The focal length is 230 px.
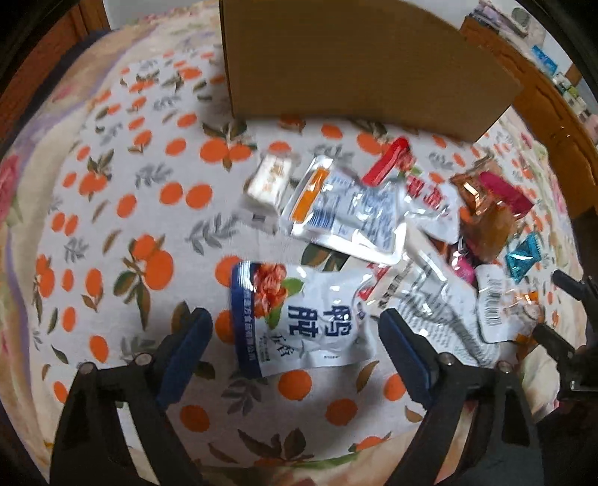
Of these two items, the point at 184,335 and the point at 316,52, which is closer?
the point at 184,335

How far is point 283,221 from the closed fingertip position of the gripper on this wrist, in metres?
0.059

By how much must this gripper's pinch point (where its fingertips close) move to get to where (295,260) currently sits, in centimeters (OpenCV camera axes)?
(0.0, -2.7, 1.8)

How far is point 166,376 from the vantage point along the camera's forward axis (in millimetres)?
62

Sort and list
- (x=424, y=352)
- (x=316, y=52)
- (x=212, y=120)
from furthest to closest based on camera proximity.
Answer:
(x=212, y=120) → (x=316, y=52) → (x=424, y=352)

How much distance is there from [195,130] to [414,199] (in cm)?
20.0

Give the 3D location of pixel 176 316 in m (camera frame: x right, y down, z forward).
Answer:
(-0.077, 0.044, 0.128)

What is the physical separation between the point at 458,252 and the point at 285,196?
149 mm

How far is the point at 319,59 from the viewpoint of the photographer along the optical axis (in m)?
0.126

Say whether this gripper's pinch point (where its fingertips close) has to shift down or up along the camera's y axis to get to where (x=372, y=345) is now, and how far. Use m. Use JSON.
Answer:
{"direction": "down", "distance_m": 0.029}

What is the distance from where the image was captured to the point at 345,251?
0.486 feet

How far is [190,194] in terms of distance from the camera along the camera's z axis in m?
0.155

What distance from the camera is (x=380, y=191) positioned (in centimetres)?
15.5

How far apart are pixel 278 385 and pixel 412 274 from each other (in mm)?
114

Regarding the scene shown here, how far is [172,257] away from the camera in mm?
139

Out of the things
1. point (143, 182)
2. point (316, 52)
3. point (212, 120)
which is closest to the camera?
point (316, 52)

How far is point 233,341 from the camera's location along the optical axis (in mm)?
128

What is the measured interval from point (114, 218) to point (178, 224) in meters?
0.065

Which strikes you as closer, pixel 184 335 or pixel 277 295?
pixel 184 335

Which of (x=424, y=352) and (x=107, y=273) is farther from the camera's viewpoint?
(x=107, y=273)

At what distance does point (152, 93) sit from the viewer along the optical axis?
0.192m

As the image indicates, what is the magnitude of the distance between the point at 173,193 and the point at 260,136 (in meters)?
0.086

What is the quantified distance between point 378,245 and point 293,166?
8.7 cm

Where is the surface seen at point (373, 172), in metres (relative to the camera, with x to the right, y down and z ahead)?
(0.058, -0.058, 0.161)

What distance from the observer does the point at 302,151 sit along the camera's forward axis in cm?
17.7

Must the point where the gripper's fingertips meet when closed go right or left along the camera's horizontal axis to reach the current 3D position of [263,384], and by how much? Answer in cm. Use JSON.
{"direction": "left", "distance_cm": 2.0}

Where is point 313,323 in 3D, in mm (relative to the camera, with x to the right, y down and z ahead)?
(9, 41, 120)
